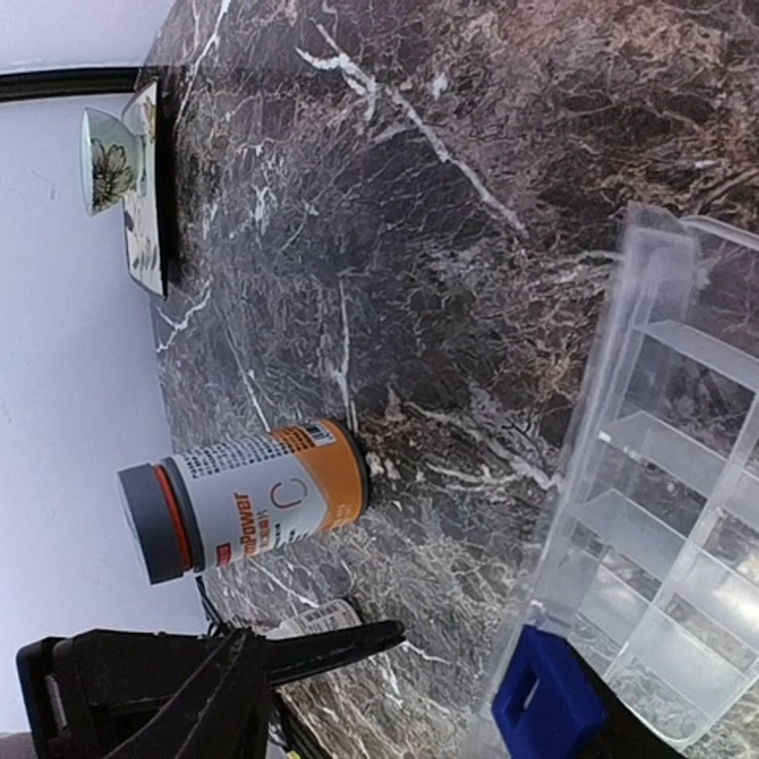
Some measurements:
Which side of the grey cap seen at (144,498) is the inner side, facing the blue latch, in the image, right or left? Right
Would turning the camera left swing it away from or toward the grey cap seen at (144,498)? Toward
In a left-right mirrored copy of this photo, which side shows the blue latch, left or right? Left
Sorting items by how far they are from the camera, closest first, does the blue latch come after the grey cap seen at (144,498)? No
